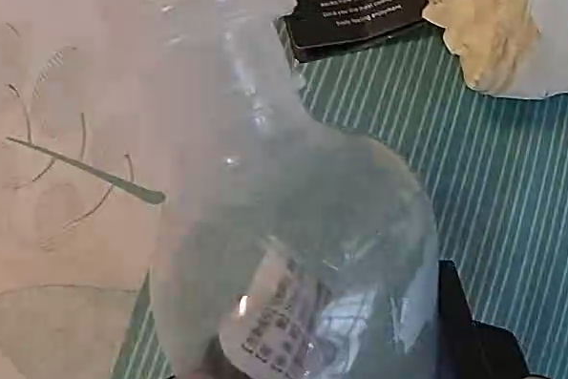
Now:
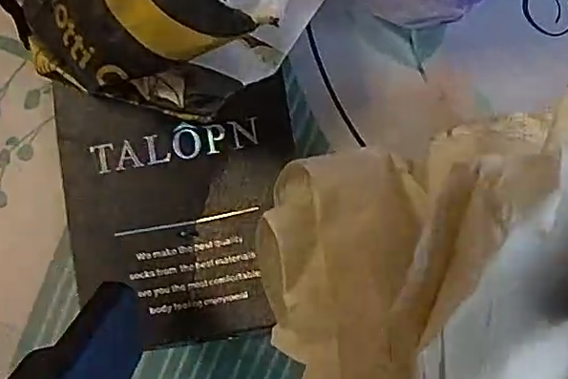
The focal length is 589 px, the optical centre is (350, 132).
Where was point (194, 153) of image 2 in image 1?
out of view
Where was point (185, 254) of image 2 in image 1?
out of view
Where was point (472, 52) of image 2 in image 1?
out of view
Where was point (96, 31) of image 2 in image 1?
out of view
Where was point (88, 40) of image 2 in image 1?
out of view
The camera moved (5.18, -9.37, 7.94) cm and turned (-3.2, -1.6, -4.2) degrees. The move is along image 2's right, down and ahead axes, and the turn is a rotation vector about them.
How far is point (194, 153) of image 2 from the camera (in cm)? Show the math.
In image 1: out of view, so can't triangulate
Depth ≈ 13.8 cm
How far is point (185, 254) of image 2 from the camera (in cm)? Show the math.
In image 1: out of view, so can't triangulate
Depth ≈ 13.3 cm
